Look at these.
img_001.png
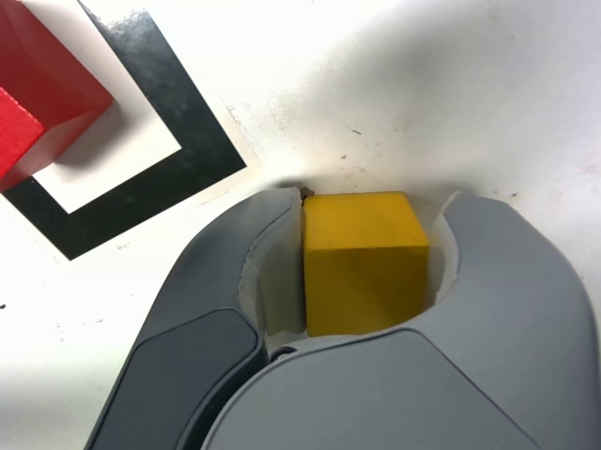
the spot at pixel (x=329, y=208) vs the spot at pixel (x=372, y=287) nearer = The spot at pixel (x=372, y=287)
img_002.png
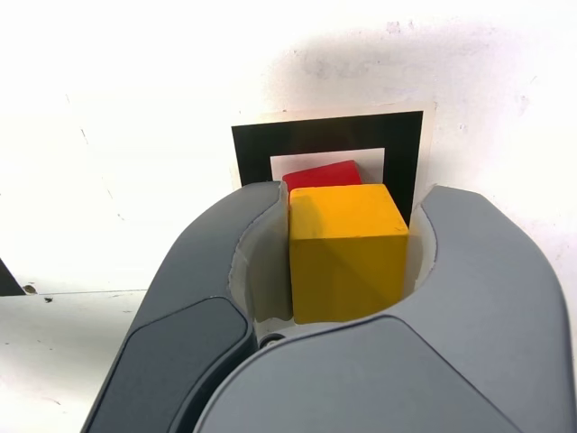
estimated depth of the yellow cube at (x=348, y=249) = 0.112 meters
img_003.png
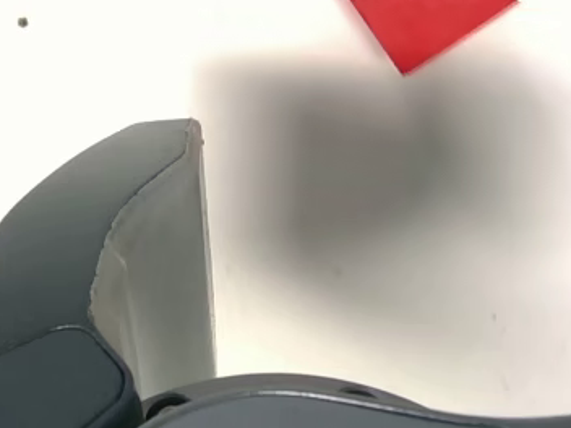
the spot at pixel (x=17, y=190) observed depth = 0.271 meters
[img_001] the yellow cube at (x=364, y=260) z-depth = 0.112 meters
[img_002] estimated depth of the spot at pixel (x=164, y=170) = 0.195 meters
